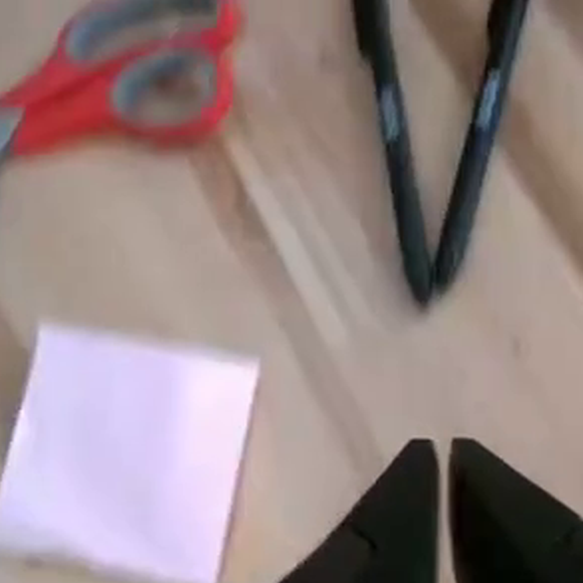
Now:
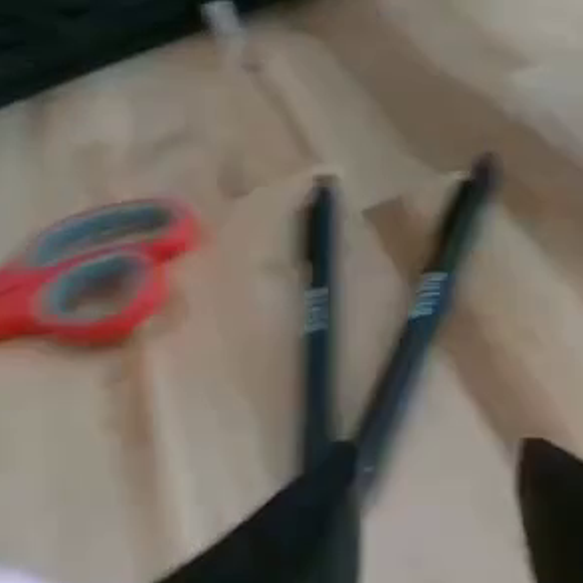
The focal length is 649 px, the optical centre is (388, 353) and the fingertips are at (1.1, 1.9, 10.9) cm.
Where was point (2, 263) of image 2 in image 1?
[48, 54]
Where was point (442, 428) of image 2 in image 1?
[507, 215]
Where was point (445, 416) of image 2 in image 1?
[508, 205]
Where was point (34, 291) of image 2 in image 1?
[101, 91]
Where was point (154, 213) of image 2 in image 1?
out of view
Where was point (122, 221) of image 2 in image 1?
[161, 5]
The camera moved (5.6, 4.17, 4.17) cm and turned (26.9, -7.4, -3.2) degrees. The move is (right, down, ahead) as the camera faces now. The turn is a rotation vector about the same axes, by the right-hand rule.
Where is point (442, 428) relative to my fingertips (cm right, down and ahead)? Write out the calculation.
Same point in image 1: (507, 215)
Lens distortion: small
Corrected for the turn = (507, 215) rotated by (-26.9, 7.4, 3.2) degrees = (599, 536)
Shift in x = 599 - 442 = 157 px
Pixels from centre = 599 - 388 = 211 px
Depth = (focal length * move right - pixels from centre * move ahead) / shift = (649 * 5.6 - 211 * 4.17) / 157 = (3634.4 - 879.87) / 157 = 2754.53 / 157 = 17.5 cm
Right of the camera = (x - centre x) * depth / focal length = (442 - 388) * 17.5 / 649 = 1.5 cm
Down from the camera = (y - centre y) * depth / focal length = (428 - 353) * 17.5 / 649 = 2.0 cm
Offset = (right, down, depth) - fingertips = (1.5, 2.0, 17.5) - (1.1, 1.9, 10.9) = (0.4, 0.1, 6.6) cm
Between the fingers? no
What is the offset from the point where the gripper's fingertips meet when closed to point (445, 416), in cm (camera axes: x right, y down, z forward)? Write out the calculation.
Same point in image 1: (508, 205)
Lens distortion: small
Corrected for the turn = (508, 205) rotated by (-26.9, 7.4, 3.2) degrees = (600, 526)
Shift in x = 600 - 445 = 155 px
Pixels from centre = 600 - 388 = 212 px
Depth = (focal length * move right - pixels from centre * move ahead) / shift = (649 * 5.6 - 212 * 4.17) / 155 = (3634.4 - 884.04) / 155 = 2750.36 / 155 = 17.7 cm
Right of the camera = (x - centre x) * depth / focal length = (445 - 388) * 17.7 / 649 = 1.6 cm
Down from the camera = (y - centre y) * depth / focal length = (416 - 353) * 17.7 / 649 = 1.7 cm
Offset = (right, down, depth) - fingertips = (1.6, 1.7, 17.7) - (1.1, 1.9, 10.9) = (0.5, -0.2, 6.8) cm
Between the fingers? no
